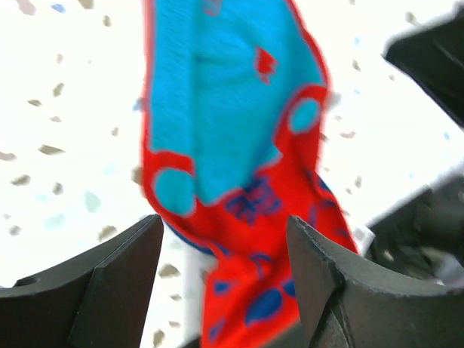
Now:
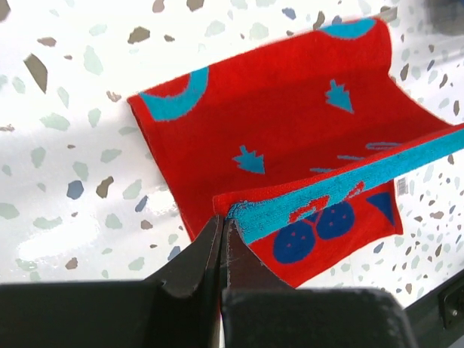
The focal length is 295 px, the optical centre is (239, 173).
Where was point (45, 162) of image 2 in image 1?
out of view
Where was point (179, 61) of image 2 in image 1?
out of view
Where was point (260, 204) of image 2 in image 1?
moved
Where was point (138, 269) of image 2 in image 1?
out of view
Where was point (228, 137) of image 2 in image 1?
out of view
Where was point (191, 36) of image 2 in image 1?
out of view
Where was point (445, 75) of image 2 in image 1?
out of view
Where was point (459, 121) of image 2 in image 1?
[359, 16]
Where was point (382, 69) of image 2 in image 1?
out of view
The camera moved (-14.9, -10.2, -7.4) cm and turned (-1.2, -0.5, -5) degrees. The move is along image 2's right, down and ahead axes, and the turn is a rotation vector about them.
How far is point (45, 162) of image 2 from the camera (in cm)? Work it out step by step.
Same point in image 1: out of view, so can't triangulate
Estimated depth ~ 22.4 cm
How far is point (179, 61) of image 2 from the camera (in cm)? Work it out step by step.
Same point in image 1: out of view, so can't triangulate
Estimated depth ~ 24.9 cm
